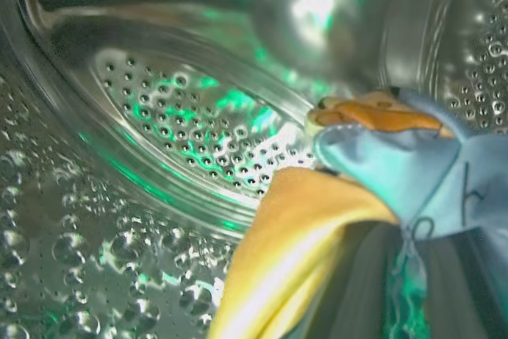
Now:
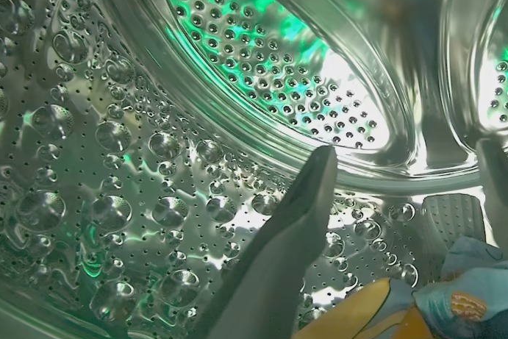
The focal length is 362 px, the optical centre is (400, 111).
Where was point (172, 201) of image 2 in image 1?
[142, 303]
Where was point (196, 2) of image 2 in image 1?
[141, 96]
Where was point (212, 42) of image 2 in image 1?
[163, 130]
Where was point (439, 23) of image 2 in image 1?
[381, 70]
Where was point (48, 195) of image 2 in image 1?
[9, 328]
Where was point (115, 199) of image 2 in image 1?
[81, 316]
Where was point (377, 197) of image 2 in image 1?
hidden
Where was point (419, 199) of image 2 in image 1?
hidden
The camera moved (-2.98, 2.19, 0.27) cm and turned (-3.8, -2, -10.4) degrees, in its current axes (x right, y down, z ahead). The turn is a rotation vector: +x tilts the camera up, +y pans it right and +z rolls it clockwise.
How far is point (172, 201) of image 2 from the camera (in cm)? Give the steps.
Same point in image 1: (142, 303)
Lens distortion: too large to triangulate
Depth by eye ≈ 28.2 cm
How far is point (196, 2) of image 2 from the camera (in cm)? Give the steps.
Same point in image 1: (141, 96)
Lens distortion: too large to triangulate
Depth by eye ≈ 31.7 cm
